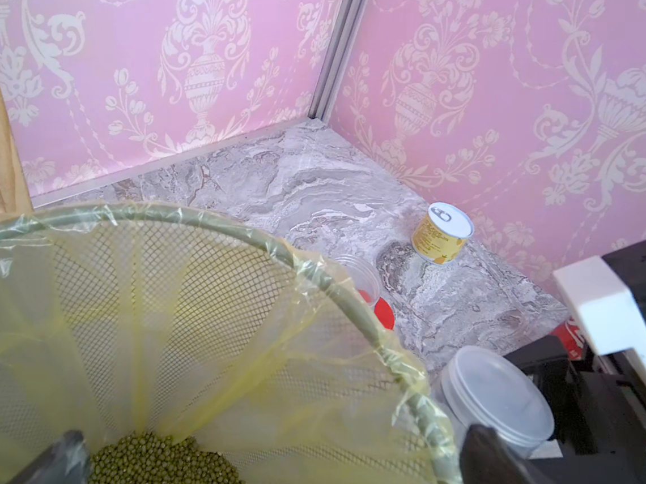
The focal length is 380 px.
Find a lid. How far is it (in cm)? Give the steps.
Position in the image: (448, 217)
Endpoints: (429, 207), (472, 234)
Size in pixels = √((472 - 429)² + (234 - 207)²) = 51 px
True size ≈ 7.6 cm
Depth = focal length × true size / size in pixels = 380 × 7.6 / 51 = 56.6 cm
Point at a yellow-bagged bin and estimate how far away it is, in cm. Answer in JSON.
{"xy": [112, 321], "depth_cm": 22.0}
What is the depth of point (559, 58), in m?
0.568
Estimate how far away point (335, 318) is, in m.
0.179
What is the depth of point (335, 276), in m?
0.183
